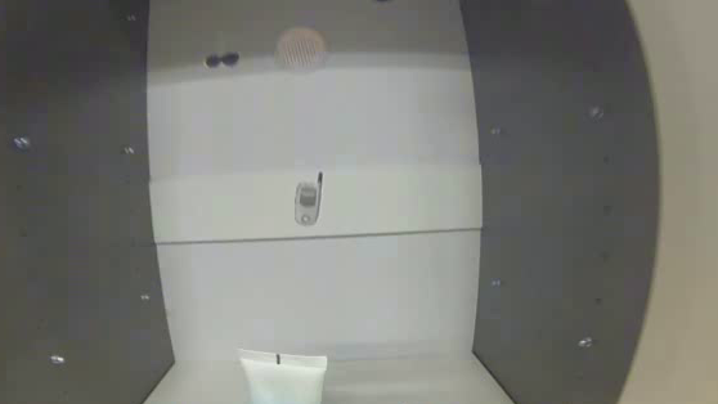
what depth is point (319, 340) at
(in cm) Roughly is fine. Don't use digits.
Answer: forty-two centimetres
Could you figure out which of point (178, 354) and point (534, 236) is farther away?
Answer: point (178, 354)
Distance of point (544, 328) from the lens in cm? Roughly is fine. Don't use digits.
Answer: twenty-nine centimetres
Please determine whether point (142, 342) is closer to the camera than point (90, 147). Reply YES or NO.
Answer: NO
How far from point (142, 342) is point (544, 328) in cm? Roughly is fine. Don't use digits.
Answer: thirty-five centimetres
What's the depth of point (107, 184) in this frame in cm? Roughly is fine. Don't use digits.
Answer: thirty-one centimetres
